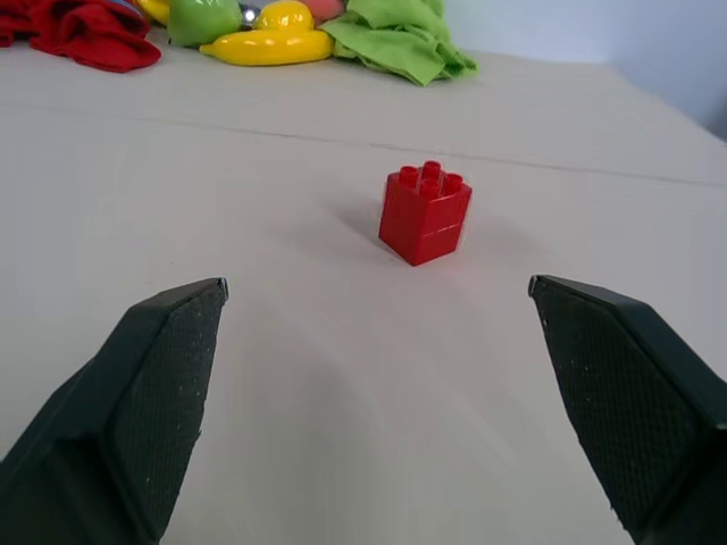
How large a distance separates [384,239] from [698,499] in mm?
186

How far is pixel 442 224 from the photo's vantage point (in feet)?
0.701

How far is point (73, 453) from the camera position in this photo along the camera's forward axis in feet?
0.179

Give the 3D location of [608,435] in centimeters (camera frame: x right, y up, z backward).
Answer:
(4.1, -2.7, -7.3)

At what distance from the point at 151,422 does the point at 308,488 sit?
0.252 ft

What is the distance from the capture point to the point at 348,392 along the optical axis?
15.8 centimetres

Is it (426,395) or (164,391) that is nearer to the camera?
(164,391)

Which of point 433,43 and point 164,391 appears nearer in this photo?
point 164,391

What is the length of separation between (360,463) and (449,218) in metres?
0.122

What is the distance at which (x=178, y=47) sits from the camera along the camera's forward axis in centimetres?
50.6

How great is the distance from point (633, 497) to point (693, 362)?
0.075 ft

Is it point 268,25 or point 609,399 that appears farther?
point 268,25

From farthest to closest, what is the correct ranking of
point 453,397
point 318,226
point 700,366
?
point 318,226 > point 453,397 > point 700,366

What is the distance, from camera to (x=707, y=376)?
6.1 cm

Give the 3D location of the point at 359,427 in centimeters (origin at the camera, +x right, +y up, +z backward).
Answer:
(0.1, -5.2, -14.7)

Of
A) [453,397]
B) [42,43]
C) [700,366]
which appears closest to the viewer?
[700,366]

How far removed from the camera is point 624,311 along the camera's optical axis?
0.073 meters

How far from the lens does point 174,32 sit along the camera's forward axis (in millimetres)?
480

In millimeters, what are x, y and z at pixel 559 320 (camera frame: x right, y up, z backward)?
(41, -10, -91)

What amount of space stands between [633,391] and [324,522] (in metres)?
0.090

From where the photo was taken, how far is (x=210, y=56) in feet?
1.611

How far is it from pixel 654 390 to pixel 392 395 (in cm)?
10.3

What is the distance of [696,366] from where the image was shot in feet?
0.204
